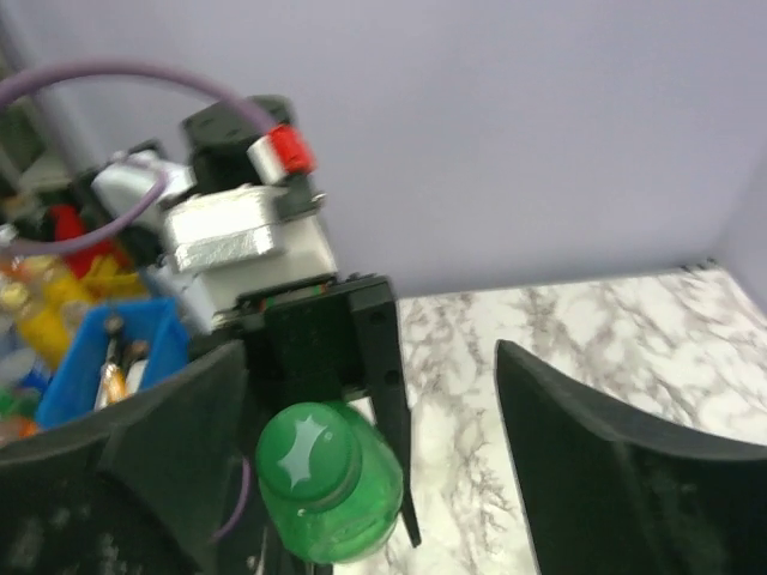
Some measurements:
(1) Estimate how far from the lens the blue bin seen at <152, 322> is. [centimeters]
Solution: Roughly 79.2 cm from the viewpoint.
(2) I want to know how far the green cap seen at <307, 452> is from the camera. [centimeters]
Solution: Its depth is about 14.3 cm.
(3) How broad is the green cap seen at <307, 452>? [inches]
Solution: I'd estimate 1.3 in.
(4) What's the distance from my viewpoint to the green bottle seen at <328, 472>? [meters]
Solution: The green bottle seen at <328, 472> sits about 0.142 m away.
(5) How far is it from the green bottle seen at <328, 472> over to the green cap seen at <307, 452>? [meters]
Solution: Somewhere around 0.009 m.
